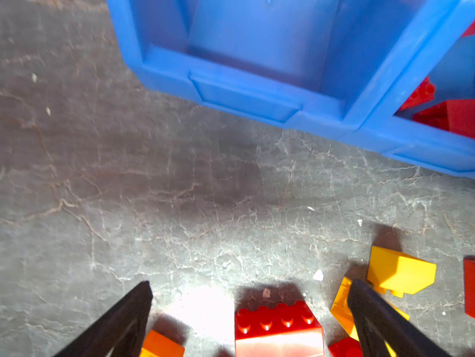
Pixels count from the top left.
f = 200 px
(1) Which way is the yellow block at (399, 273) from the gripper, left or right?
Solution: Right.
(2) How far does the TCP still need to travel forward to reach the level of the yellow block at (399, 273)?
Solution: 1.7 inches.
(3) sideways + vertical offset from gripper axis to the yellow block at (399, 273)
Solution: Right 4.6 inches, down 1.7 inches.
